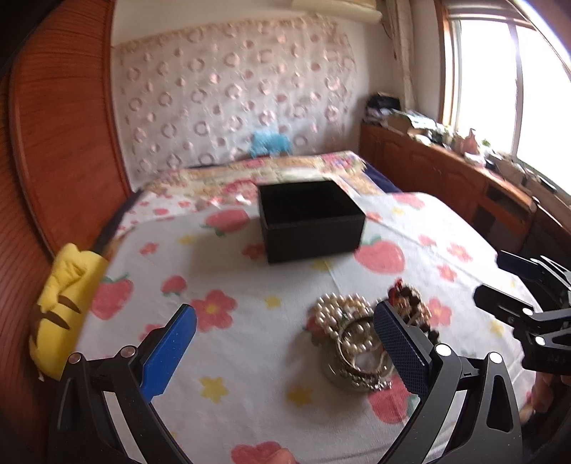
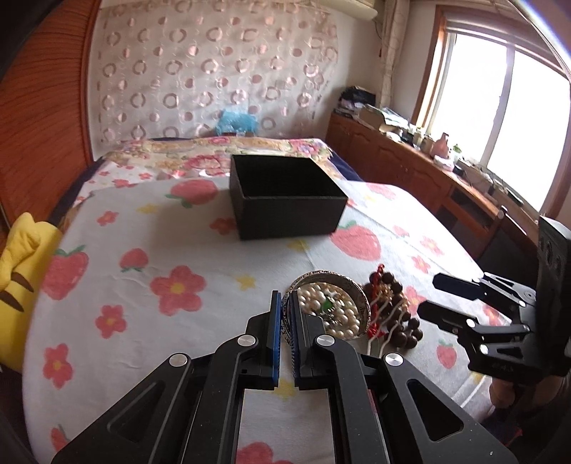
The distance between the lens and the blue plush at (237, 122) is 177.0 cm.
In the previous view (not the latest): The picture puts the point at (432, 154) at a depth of 122.4 cm.
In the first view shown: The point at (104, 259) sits 46.8 cm from the camera.
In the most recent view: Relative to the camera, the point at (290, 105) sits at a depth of 183.3 cm.
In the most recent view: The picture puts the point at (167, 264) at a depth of 20.1 cm.
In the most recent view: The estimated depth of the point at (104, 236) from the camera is 20.7 cm.
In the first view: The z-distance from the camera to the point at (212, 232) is 33.5 cm.
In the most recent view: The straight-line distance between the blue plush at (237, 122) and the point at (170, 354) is 205.4 cm.
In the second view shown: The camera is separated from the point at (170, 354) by 13.8 cm.
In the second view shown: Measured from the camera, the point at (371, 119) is 157.5 cm away.
